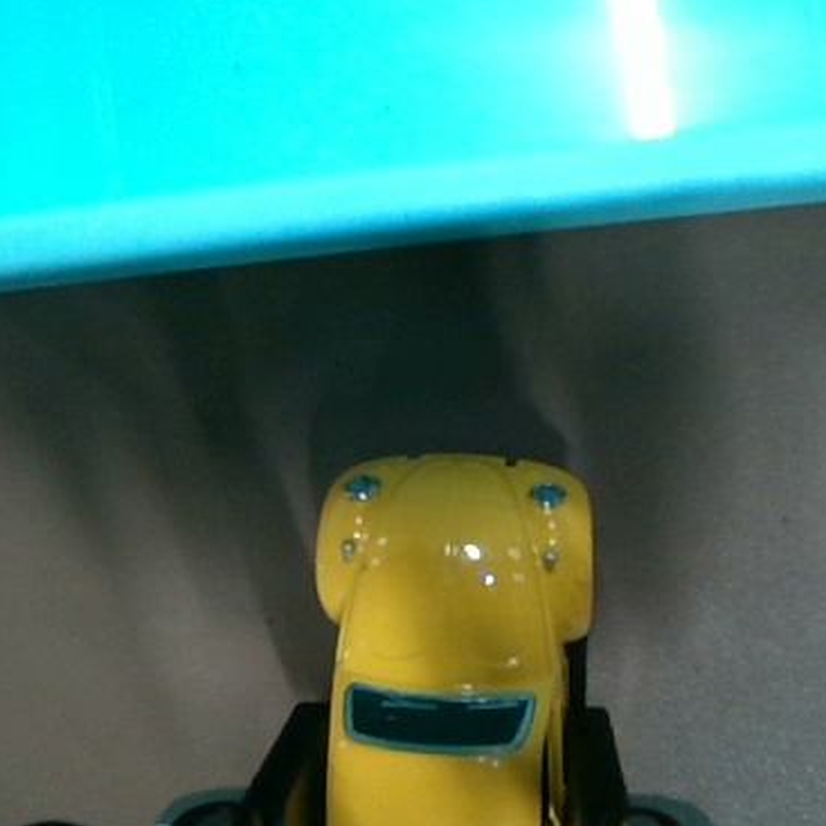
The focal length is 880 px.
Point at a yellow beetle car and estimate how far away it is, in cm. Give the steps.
Pixel: (446, 730)
Opposite edges: (332, 724), (563, 718)
Apparent span = √((563 - 332)² + (724 - 718)²) = 231 px
Real span ≈ 3.7 cm
Depth = focal length × real span / apparent span = 880 × 3.7 / 231 = 14.1 cm
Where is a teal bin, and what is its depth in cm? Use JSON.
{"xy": [521, 190], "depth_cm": 9.3}
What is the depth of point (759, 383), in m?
0.157
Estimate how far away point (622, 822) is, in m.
0.119
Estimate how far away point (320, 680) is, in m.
0.174
